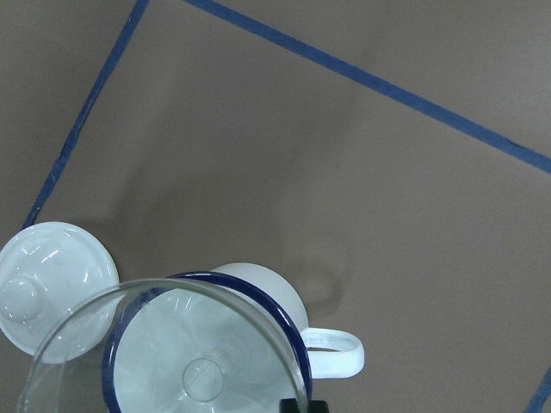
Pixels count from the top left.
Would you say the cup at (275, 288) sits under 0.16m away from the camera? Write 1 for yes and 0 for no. 0
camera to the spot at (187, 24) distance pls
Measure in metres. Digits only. 0.318
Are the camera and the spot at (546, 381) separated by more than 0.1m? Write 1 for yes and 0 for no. 1
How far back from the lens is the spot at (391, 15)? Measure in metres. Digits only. 0.296
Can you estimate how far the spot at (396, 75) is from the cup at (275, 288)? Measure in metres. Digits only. 0.179
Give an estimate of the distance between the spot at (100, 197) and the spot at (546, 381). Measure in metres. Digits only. 0.358
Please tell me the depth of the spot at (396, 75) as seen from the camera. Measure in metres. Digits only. 0.294
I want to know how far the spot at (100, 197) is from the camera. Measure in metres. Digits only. 0.325
